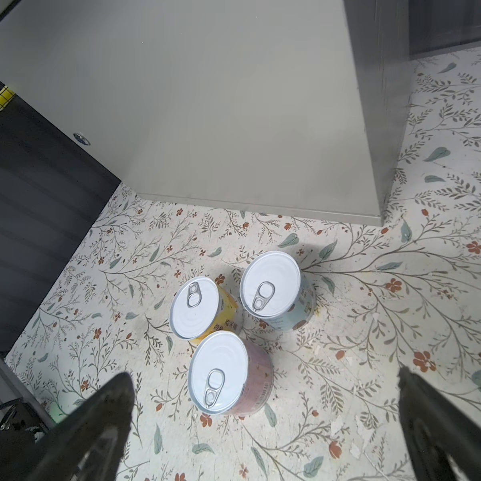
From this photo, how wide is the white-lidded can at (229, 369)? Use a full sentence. The white-lidded can at (229, 369) has a width of 9.3cm.
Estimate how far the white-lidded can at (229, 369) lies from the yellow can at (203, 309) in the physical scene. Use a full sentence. The straight-line distance between the yellow can at (203, 309) and the white-lidded can at (229, 369) is 7.9cm.
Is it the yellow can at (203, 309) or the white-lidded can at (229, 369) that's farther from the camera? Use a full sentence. Between the yellow can at (203, 309) and the white-lidded can at (229, 369), the more distant from the lens is the yellow can.
